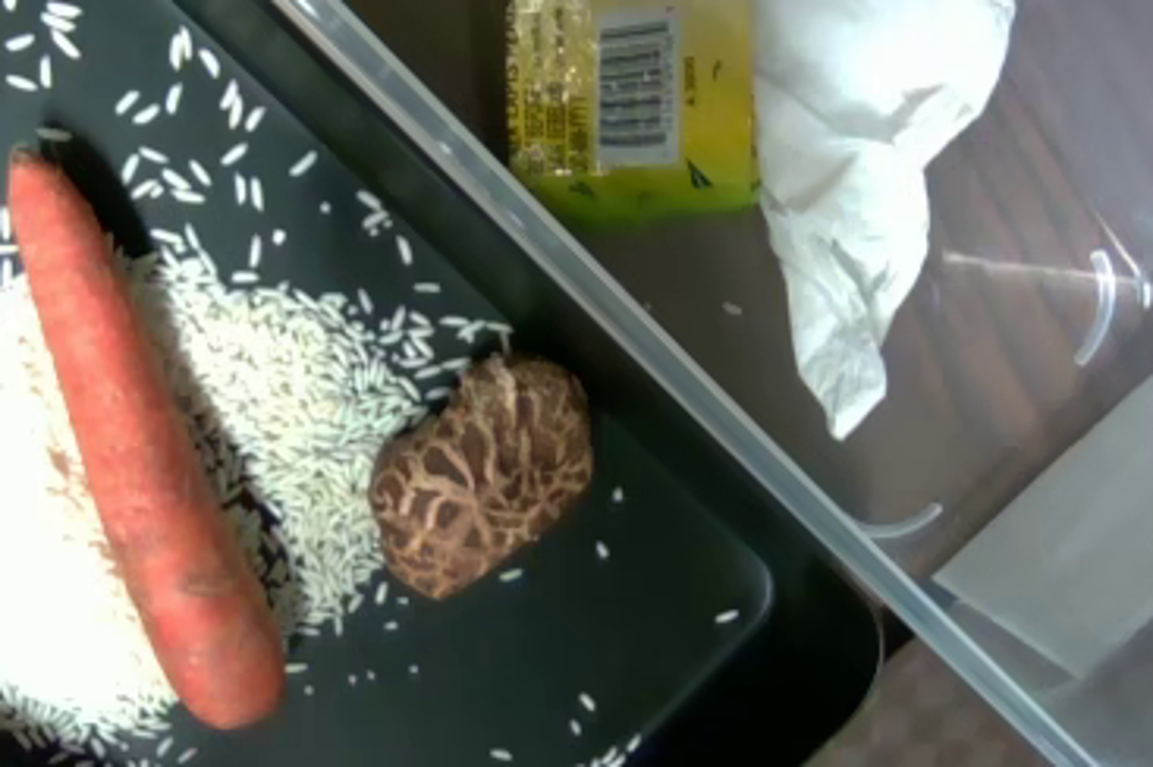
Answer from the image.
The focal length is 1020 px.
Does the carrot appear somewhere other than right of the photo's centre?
Yes.
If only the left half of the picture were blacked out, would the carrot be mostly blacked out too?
Yes.
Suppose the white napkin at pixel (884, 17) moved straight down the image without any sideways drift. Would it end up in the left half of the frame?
No.
